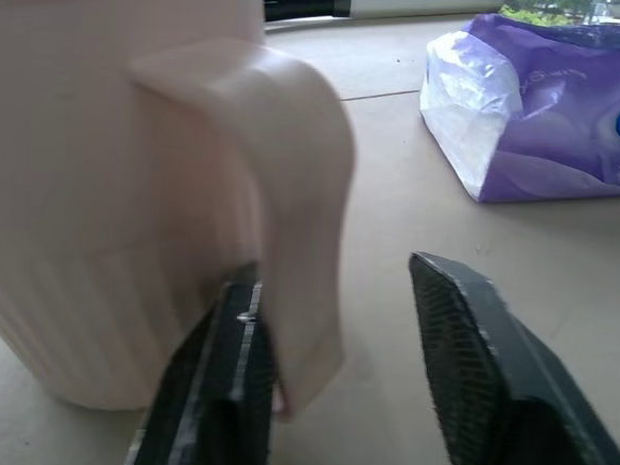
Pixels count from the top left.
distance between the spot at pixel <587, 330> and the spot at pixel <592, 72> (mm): 100
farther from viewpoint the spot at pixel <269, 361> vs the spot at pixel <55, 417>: spot at pixel <55, 417>
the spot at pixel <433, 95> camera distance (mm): 228
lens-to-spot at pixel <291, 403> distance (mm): 87
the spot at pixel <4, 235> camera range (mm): 70
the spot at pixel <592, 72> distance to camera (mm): 162
